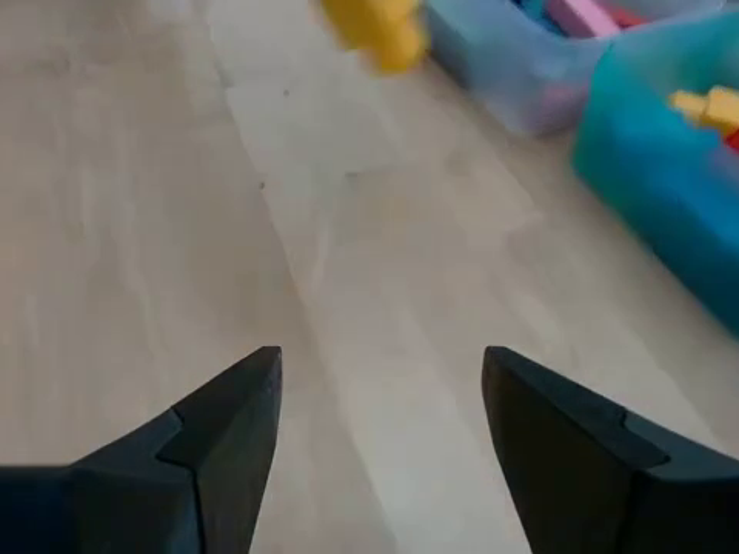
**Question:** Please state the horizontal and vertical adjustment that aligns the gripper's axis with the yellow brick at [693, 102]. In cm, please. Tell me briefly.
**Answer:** Move 19.5 cm right and 5.1 cm up to align with the yellow brick at [693, 102].

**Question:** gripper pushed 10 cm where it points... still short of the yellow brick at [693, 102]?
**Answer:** yes

